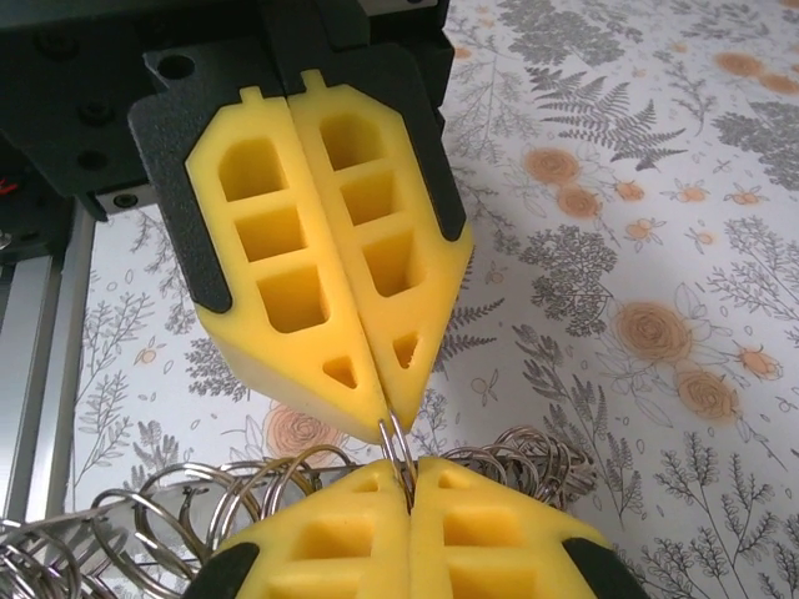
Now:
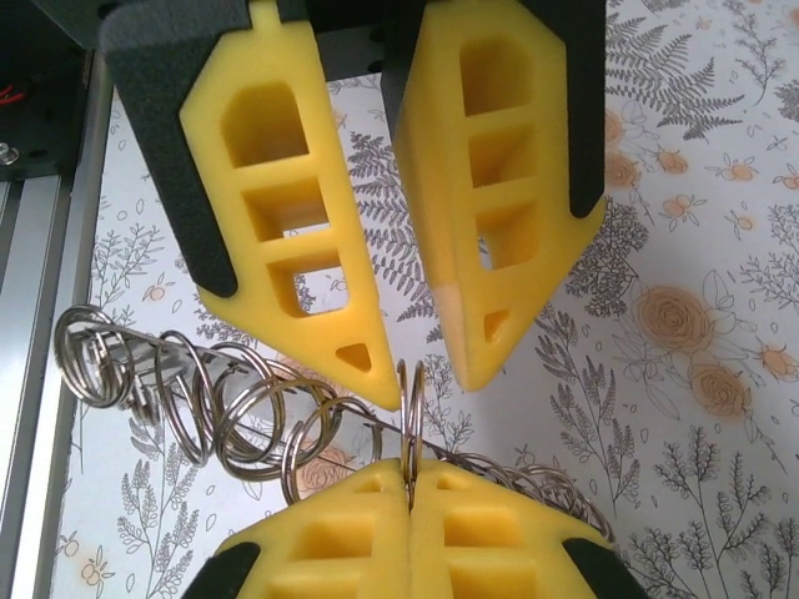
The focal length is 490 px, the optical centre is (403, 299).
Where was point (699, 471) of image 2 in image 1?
[700, 475]
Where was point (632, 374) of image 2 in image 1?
[620, 388]
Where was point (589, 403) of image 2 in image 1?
[582, 420]
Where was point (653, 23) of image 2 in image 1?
[594, 75]
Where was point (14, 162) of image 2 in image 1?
[7, 246]
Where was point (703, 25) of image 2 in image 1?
[638, 73]
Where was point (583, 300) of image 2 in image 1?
[563, 322]
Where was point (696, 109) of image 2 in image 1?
[643, 143]
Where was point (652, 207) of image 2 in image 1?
[616, 232]
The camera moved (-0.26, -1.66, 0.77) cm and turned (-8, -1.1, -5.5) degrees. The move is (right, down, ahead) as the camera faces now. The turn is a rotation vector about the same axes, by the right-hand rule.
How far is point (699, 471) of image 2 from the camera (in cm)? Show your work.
Same point in image 1: (700, 475)
Lens distortion: small
With the camera's turn undone = (700, 475) rotated by (8, 1.1, 5.5) degrees = (685, 429)
Disparity in y = 429 - 471 = -42 px
Pixels from centre = 429 - 299 = 130 px
Depth = (focal length * move down - pixels from centre * move ahead) / disparity = (490 * (-1.66) - 130 * 0.77) / (-42) = (-813.4 - 100.1) / (-42) = -913.5 / (-42) = 21.8 cm
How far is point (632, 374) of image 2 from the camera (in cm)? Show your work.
Same point in image 1: (620, 388)
Lens distortion: small
With the camera's turn undone = (620, 388) rotated by (8, 1.1, 5.5) degrees = (621, 340)
Disparity in y = 340 - 374 = -34 px
Pixels from centre = 340 - 299 = 41 px
Depth = (focal length * move down - pixels from centre * move ahead) / disparity = (490 * (-1.66) - 41 * 0.77) / (-34) = (-813.4 - 31.57) / (-34) = -844.97 / (-34) = 24.9 cm
